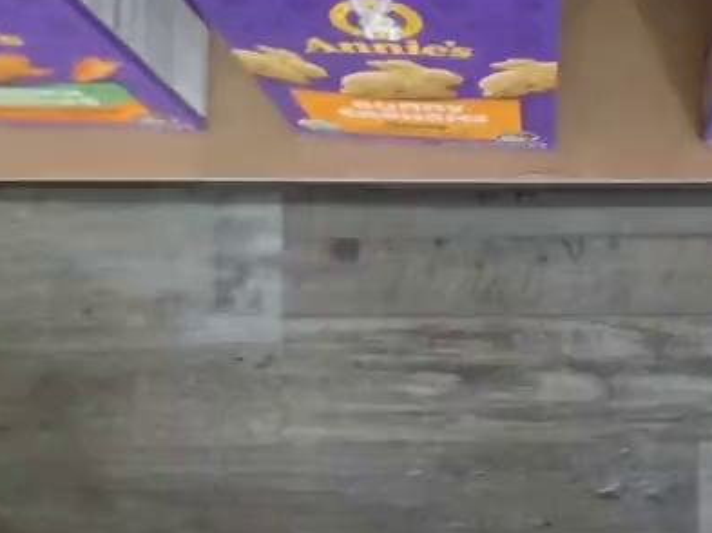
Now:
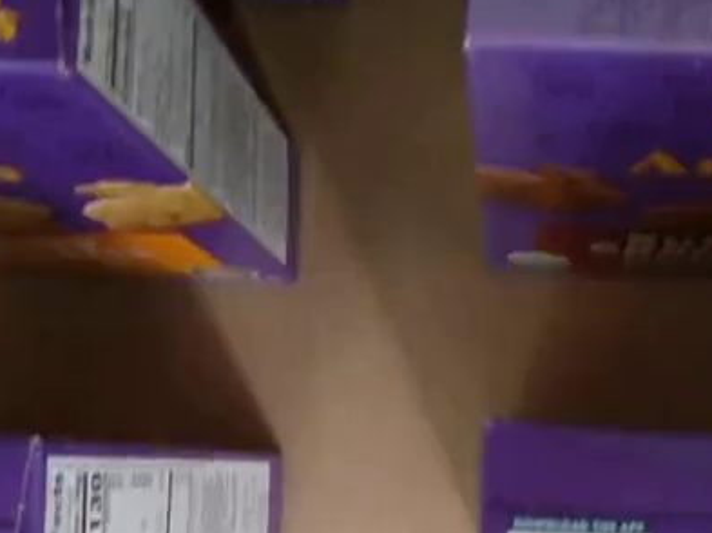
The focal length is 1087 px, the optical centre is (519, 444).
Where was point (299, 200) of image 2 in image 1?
out of view
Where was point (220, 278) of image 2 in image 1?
out of view
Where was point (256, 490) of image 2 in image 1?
hidden
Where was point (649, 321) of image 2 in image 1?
out of view
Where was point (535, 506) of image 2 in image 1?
out of view
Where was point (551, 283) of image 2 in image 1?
out of view
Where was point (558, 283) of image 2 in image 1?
out of view
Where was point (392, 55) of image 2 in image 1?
out of view
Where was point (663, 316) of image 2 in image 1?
out of view
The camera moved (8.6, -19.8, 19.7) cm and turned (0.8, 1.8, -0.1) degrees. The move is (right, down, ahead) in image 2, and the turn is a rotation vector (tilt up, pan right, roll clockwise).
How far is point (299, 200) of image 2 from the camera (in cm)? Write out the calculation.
Same point in image 1: out of view, so can't triangulate
Depth by eye ≈ 38.6 cm
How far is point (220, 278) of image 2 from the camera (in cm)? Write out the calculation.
Same point in image 1: out of view, so can't triangulate
Depth by eye ≈ 37.3 cm
